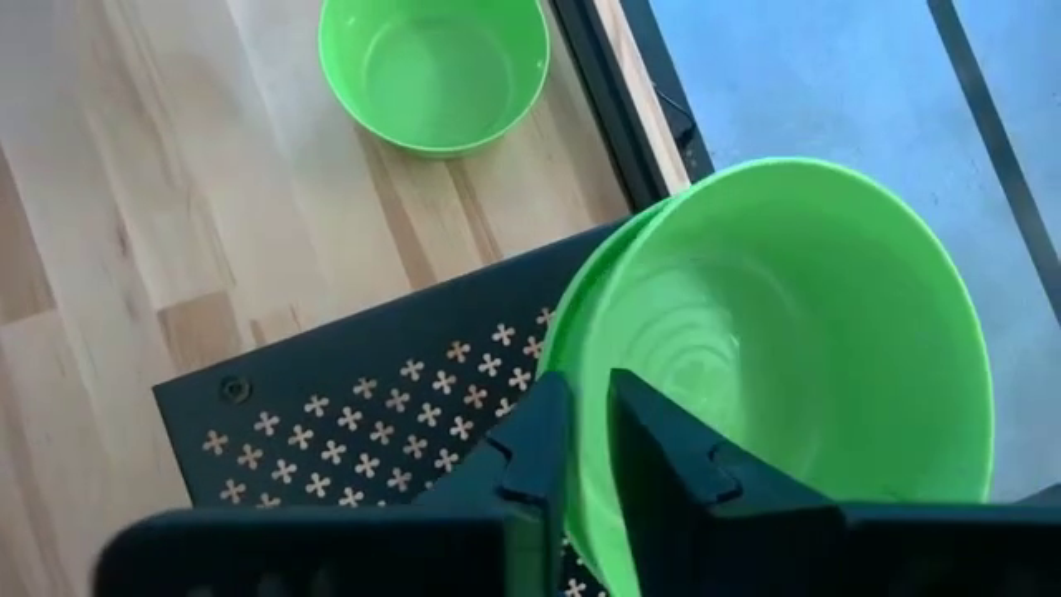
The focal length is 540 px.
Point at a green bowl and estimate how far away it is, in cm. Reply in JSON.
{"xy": [436, 65], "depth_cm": 32.6}
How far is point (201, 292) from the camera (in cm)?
29.7
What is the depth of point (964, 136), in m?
1.37
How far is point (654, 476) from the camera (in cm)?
7.3
